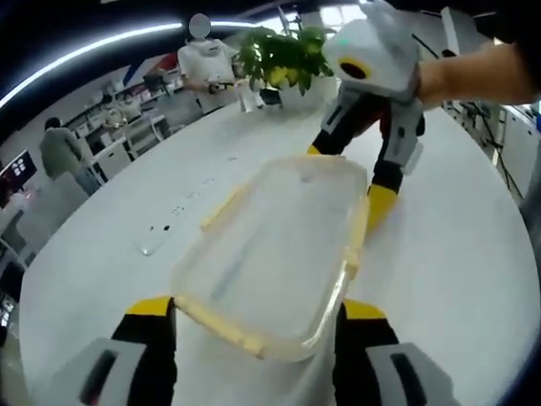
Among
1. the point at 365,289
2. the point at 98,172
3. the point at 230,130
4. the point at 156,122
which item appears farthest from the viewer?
the point at 156,122

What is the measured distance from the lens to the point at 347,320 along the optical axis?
0.078 m

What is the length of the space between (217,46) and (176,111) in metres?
1.071

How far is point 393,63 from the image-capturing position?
0.098 m

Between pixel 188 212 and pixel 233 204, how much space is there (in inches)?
5.63

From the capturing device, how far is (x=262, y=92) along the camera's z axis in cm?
74.7

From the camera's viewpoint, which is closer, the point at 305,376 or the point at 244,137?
the point at 305,376

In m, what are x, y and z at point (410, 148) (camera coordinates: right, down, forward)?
(0.117, -0.045, 0.132)

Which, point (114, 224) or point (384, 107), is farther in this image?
point (114, 224)

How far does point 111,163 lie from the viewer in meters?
1.940

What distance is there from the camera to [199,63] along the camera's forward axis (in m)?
1.090

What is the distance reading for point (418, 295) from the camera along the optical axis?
5.11 inches

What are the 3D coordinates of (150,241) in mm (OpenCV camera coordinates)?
(-184, 58, 266)

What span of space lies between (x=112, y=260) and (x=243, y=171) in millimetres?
287

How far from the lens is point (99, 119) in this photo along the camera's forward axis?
3.241m

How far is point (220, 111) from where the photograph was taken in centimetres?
102.7

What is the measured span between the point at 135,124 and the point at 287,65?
2.635 metres

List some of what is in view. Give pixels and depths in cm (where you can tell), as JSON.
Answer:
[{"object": "large round table", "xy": [461, 257]}, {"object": "leafy green plant", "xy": [284, 57], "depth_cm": 46.4}, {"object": "clear plastic food container", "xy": [269, 252]}]
